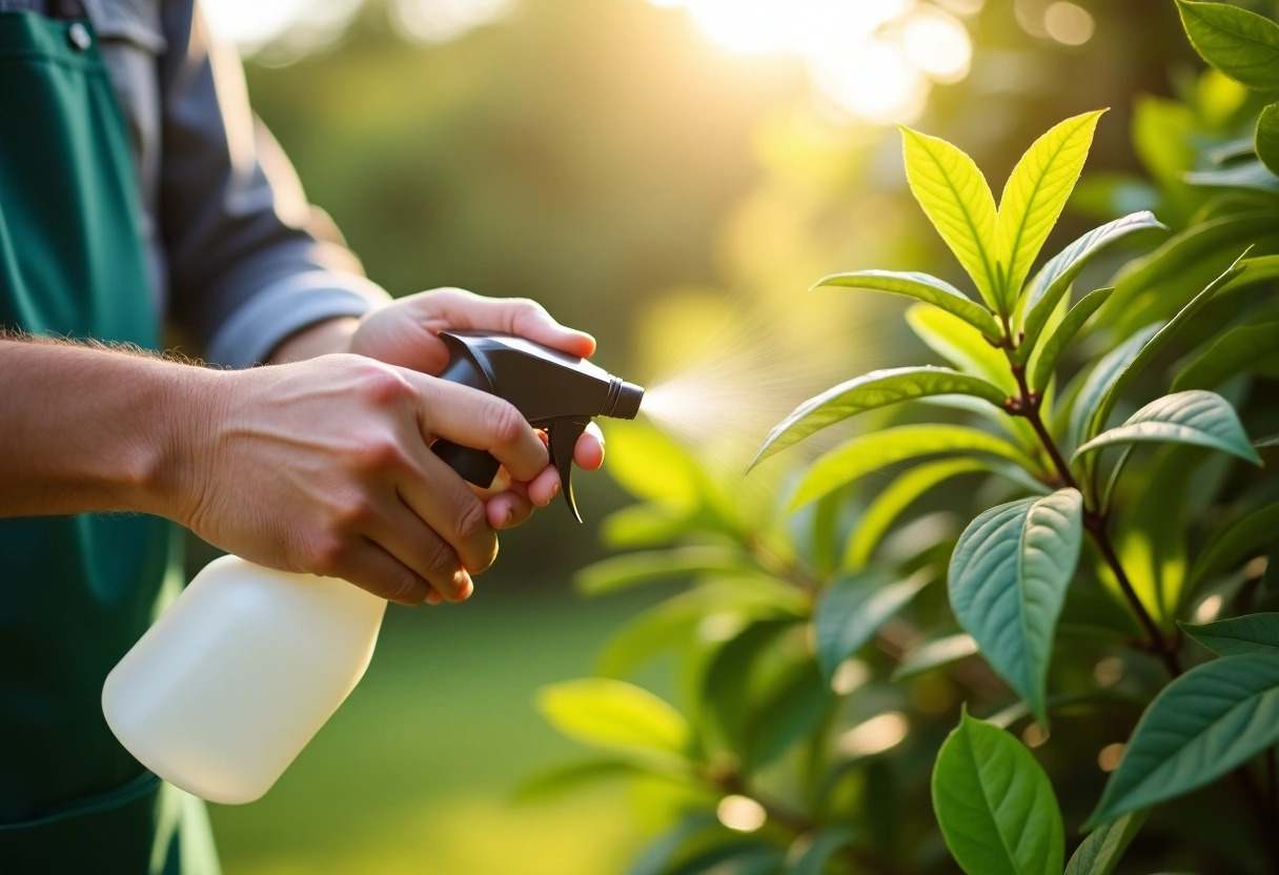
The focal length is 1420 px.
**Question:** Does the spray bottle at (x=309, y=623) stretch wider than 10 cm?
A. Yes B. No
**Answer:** B

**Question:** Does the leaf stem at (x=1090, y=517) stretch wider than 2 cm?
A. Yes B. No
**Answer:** B

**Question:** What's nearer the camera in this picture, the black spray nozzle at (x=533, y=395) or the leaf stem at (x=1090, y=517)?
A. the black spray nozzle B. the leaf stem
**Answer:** B

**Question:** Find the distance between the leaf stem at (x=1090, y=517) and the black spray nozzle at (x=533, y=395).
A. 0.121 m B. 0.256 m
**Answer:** B

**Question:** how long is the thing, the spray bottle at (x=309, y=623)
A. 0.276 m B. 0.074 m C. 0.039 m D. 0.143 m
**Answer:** A

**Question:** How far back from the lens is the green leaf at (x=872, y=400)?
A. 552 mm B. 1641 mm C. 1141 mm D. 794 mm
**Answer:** A

